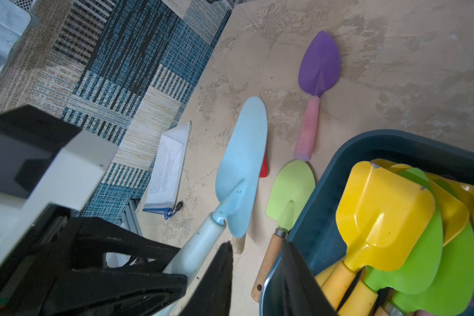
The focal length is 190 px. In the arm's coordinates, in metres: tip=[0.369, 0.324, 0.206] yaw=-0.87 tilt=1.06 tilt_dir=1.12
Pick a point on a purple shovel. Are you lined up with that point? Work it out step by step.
Purple shovel: pixel (320, 61)
Where the gripper would land if it went straight down: (346, 251)
Offset right in the picture ~ 0.017 m, ignoring height (the point only appears left of the landing spot because of the viewpoint)
Offset up in the picture ~ 0.274 m
Picture right, in the arm's axes = (cos(yaw), sin(yaw)) = (cos(-0.87), sin(-0.87)) = (0.645, -0.764)
Picture up, in the arm's axes = (-sin(yaw), cos(yaw)) = (0.764, 0.645)
Move = offset right * picture right + offset up * picture up = 0.017 * (0.645, -0.764) + 0.274 * (0.764, 0.645) = (0.220, 0.164) m
Target = tip + move = (0.369, 0.324) + (0.220, 0.164) = (0.589, 0.488) m
Distance to move = sqrt(0.220**2 + 0.164**2) = 0.274 m
Lined up (within 0.02 m)? 0.274 >= 0.02, so no
